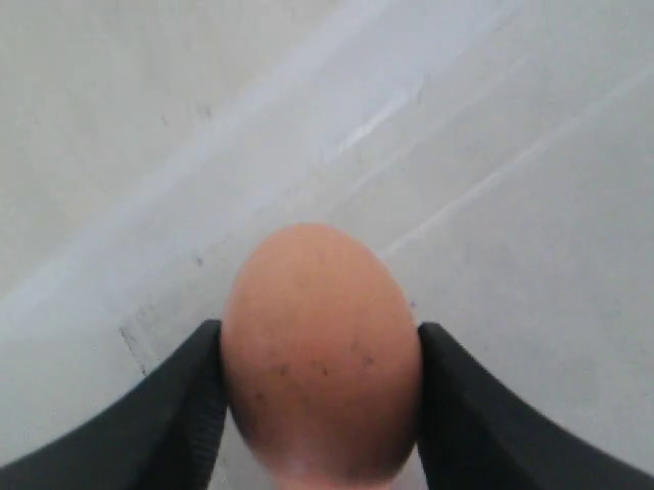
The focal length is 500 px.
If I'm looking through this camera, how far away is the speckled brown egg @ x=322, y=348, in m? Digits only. 0.097
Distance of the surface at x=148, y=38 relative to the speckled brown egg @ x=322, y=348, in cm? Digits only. 14.5
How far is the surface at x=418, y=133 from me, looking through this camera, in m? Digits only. 0.168
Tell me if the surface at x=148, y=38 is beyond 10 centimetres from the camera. yes
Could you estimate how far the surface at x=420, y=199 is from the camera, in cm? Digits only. 16.7
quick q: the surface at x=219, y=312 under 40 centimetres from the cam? yes
